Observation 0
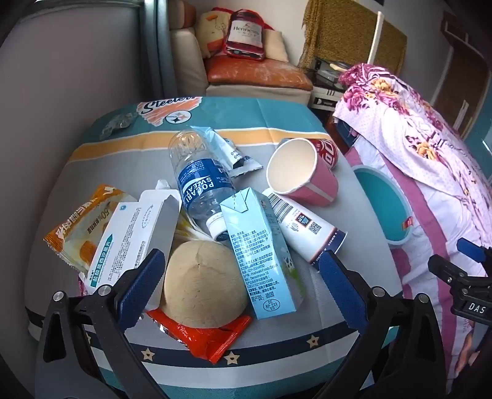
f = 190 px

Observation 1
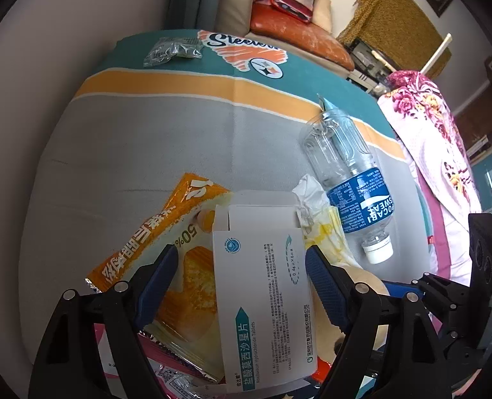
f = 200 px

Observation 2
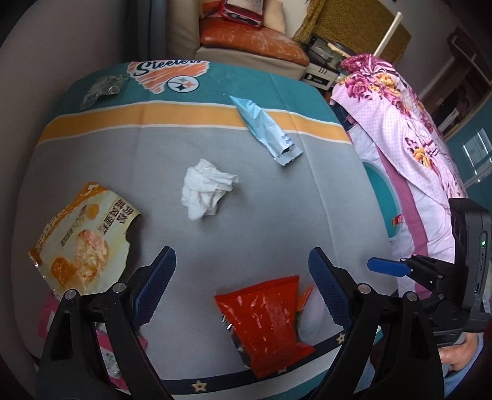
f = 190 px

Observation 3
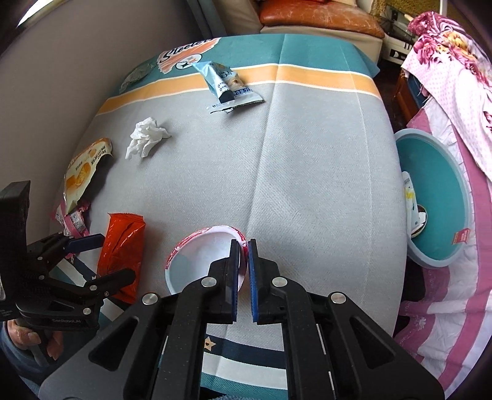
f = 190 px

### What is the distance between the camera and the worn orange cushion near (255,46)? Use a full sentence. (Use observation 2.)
From where the picture was taken, the worn orange cushion near (255,46) is about 0.715 m away.

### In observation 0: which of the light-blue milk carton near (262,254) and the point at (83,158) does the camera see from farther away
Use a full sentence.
Of the light-blue milk carton near (262,254) and the point at (83,158), the more distant from the viewpoint is the point at (83,158).

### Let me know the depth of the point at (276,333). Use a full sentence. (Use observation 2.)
The point at (276,333) appears at a camera distance of 0.136 m.

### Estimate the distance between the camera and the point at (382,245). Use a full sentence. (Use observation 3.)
The distance between the lens and the point at (382,245) is 0.135 m.

